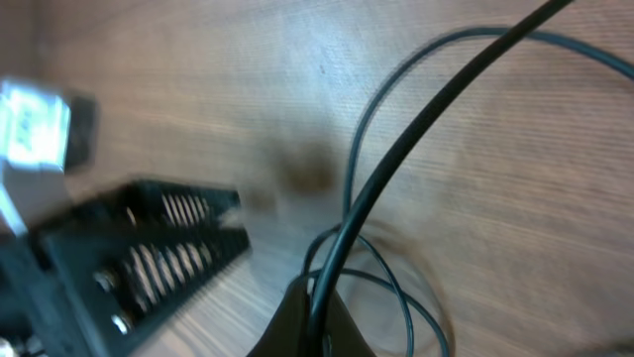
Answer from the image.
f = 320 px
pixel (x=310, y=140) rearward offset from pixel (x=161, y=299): 3.5 in.
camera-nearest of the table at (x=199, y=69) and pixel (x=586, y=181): Pixel (x=586, y=181).
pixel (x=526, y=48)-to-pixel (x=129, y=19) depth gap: 8.7 in.
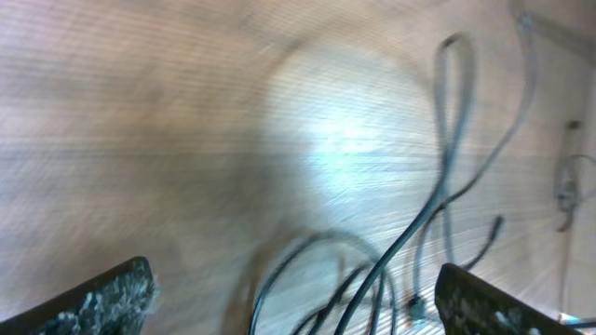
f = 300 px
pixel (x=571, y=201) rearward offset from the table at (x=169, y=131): 21.3 in.
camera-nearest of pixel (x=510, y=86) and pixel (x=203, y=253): Pixel (x=203, y=253).
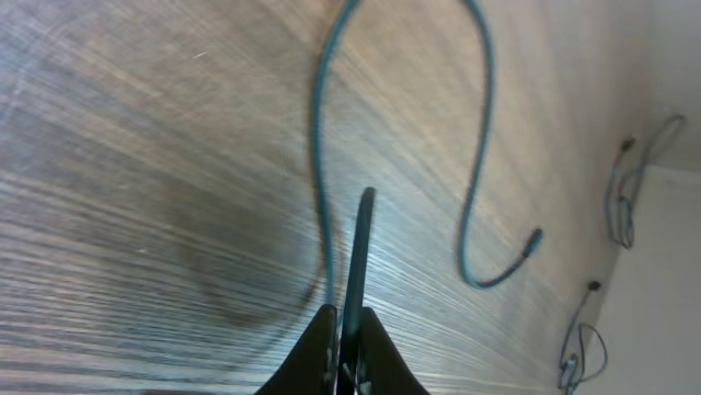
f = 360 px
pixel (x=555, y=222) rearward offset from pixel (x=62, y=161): 11.9 in.
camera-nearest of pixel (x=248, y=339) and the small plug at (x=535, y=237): Pixel (x=248, y=339).
